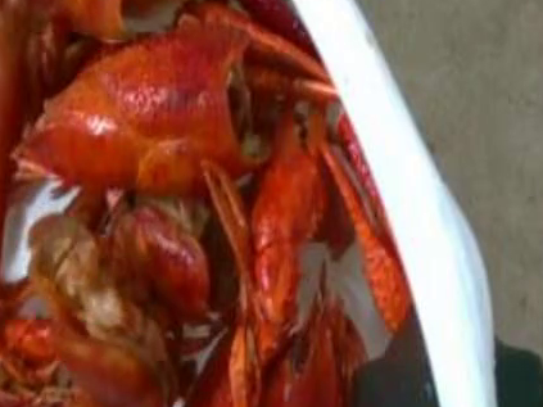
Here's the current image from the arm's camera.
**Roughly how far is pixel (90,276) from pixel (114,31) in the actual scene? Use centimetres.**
~4.6 cm.

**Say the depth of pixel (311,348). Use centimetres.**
~15.4 cm.

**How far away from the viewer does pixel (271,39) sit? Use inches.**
~6.1 in.

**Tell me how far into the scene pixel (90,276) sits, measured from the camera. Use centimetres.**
~16.7 cm.

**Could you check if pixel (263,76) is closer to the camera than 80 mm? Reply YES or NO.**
NO.

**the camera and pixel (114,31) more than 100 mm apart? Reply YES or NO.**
YES.

